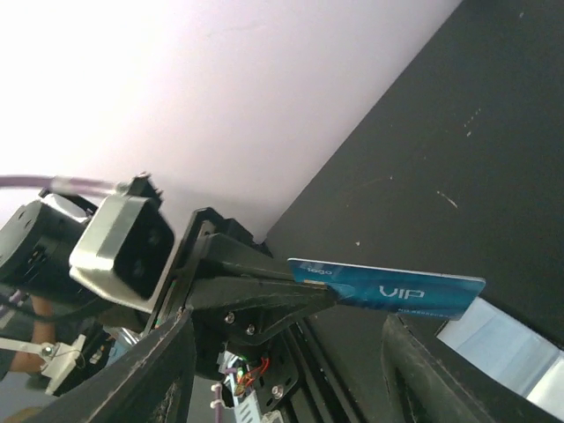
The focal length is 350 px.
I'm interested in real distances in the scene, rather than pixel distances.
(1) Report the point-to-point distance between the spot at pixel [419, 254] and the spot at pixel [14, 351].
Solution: I'd say 143.8 cm.
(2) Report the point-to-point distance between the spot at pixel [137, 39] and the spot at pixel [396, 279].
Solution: I'd say 61.8 cm.
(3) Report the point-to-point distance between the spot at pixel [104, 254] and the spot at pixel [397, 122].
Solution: I'd say 54.2 cm.
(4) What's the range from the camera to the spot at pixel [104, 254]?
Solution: It's about 15.4 cm away.
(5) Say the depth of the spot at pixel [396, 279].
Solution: About 16.6 cm from the camera.
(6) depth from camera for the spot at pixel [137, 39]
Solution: It's about 59.1 cm away.
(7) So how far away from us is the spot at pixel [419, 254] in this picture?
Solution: 38.8 cm or so.
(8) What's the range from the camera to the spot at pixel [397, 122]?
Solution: Around 58.5 cm.
